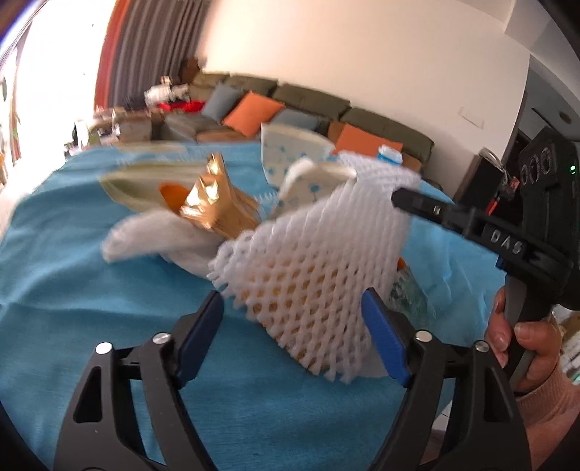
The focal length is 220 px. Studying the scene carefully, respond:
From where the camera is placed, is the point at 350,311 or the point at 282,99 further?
the point at 282,99

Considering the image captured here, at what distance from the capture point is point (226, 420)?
0.07m

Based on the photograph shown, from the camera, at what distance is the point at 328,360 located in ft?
0.34

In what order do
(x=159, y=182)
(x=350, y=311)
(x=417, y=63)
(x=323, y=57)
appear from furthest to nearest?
(x=323, y=57), (x=417, y=63), (x=159, y=182), (x=350, y=311)

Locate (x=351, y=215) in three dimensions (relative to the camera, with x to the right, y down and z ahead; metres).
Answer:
(0.036, -0.011, 0.134)

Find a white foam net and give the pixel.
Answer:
(315,268)

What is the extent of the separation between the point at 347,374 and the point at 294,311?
0.157 ft

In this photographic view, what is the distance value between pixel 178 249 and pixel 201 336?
71mm

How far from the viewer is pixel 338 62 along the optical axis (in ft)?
4.60

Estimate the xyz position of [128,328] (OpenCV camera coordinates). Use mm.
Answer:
(-88, 51, 87)

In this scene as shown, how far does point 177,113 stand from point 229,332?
226.0 centimetres

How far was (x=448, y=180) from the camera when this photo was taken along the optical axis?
127.2cm

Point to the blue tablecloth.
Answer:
[90,290]

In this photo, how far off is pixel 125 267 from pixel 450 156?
172.2cm

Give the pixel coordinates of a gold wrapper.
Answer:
[214, 206]

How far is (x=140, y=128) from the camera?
742mm

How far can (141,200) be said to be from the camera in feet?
0.58

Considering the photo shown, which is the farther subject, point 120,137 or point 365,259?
point 120,137

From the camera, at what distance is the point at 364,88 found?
4.522 feet

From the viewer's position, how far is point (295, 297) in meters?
0.11
